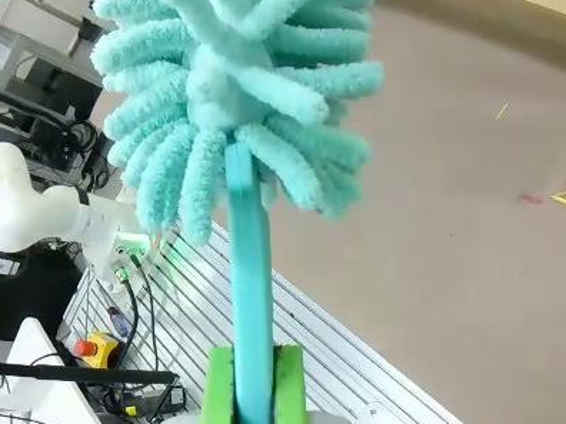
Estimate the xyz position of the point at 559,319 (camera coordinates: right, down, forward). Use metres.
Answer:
(0.320, 0.118, 0.529)

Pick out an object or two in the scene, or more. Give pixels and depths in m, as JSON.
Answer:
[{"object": "teal duster", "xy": [242, 76], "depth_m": 0.110}]

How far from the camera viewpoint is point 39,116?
2346mm

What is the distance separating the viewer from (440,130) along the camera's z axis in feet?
2.200

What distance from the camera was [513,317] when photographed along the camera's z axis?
0.561 m

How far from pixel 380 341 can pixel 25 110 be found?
223.4cm

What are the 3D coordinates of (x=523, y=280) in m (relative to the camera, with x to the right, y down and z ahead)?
(0.286, 0.077, 0.565)

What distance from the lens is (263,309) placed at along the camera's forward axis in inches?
4.69

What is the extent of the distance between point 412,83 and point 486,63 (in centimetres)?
11.2

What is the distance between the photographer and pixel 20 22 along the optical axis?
303.9 centimetres

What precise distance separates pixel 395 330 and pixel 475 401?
14.0 cm

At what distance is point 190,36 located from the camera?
11.5 centimetres

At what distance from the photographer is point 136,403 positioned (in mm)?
1037

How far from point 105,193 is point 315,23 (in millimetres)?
2700

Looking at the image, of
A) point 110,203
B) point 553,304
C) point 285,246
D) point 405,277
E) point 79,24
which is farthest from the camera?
point 79,24

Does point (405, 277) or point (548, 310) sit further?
point (405, 277)

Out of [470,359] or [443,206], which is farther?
[443,206]

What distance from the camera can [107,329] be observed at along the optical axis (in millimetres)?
1173
